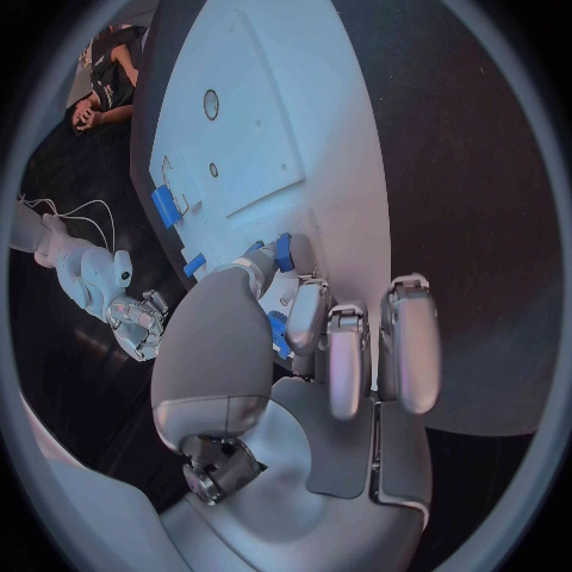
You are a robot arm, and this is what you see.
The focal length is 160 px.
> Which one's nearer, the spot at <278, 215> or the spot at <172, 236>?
The spot at <278, 215> is closest.
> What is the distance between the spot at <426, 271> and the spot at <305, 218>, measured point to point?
It comes to 0.091 meters.
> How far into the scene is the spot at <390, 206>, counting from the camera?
0.081 meters, roughly.
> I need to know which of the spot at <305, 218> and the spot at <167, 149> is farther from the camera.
It would be the spot at <167, 149>.
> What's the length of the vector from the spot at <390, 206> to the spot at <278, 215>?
Approximately 0.081 meters.
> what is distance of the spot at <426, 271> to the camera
It's roughly 0.087 meters from the lens.
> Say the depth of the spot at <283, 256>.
Estimated at 0.117 meters.
